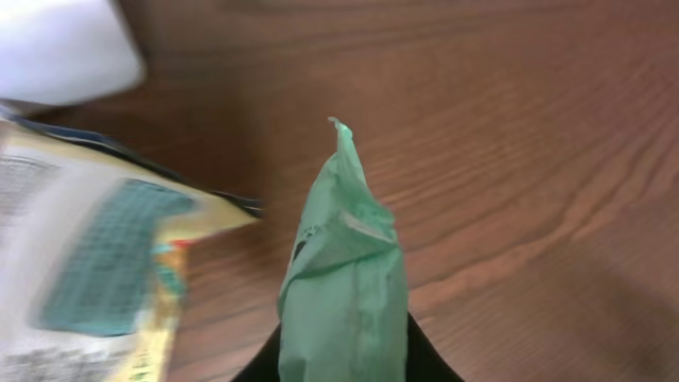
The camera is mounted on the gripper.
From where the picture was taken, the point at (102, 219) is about 0.122 metres away.
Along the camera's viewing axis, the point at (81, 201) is 0.125 metres out.
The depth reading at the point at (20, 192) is 0.128 metres.
